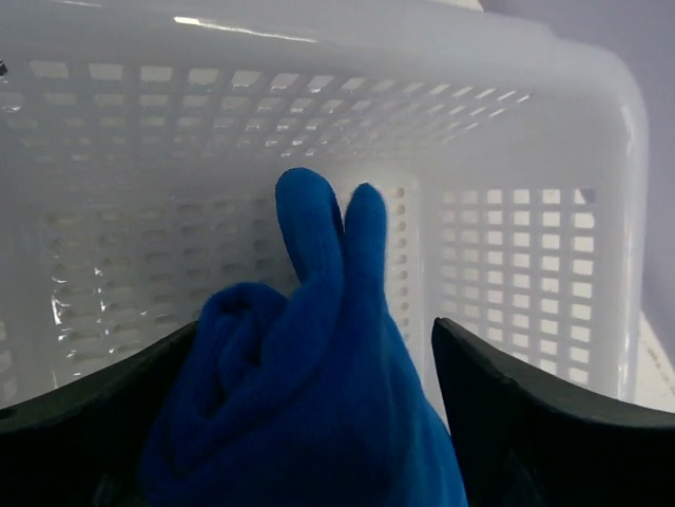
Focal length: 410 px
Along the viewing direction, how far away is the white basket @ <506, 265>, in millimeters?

Roughly 204 mm from the viewpoint.

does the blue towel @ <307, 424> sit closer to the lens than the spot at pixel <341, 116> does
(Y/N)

Y.

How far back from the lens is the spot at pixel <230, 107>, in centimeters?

The camera is 11.9 cm from the spot at pixel <230, 107>.

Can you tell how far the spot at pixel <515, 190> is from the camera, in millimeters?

It's roughly 191 mm from the lens.

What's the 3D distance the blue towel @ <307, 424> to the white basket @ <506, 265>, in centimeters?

The distance is about 15.0 cm.

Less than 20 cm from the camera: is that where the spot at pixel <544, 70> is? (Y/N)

Y.

